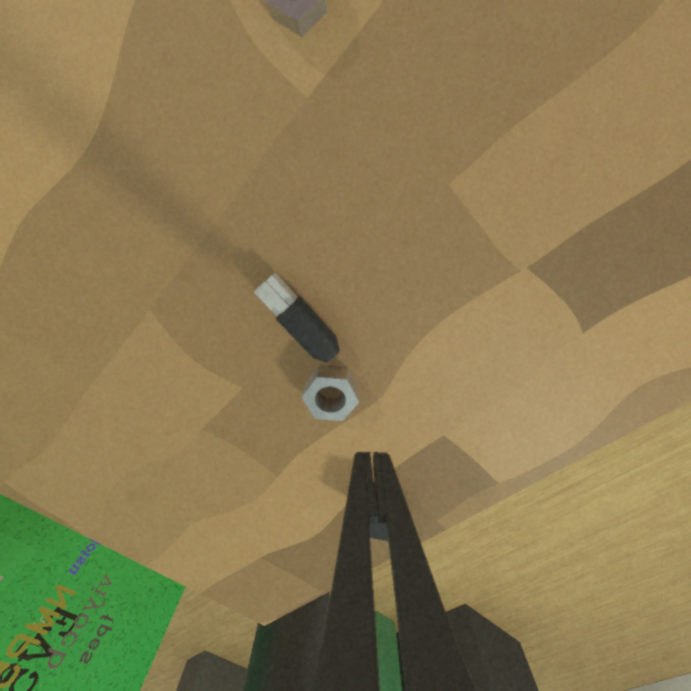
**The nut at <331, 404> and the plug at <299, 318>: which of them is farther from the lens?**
nut

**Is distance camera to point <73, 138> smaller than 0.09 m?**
No

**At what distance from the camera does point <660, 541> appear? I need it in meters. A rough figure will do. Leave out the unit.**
1.15

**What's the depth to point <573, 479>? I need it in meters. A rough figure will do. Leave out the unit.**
1.02

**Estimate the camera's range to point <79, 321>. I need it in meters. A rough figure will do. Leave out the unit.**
0.15

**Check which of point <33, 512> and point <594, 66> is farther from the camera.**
point <33, 512>

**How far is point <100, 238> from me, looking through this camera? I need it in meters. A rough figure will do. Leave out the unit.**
0.13

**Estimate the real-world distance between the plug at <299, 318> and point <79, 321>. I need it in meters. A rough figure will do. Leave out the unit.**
0.12

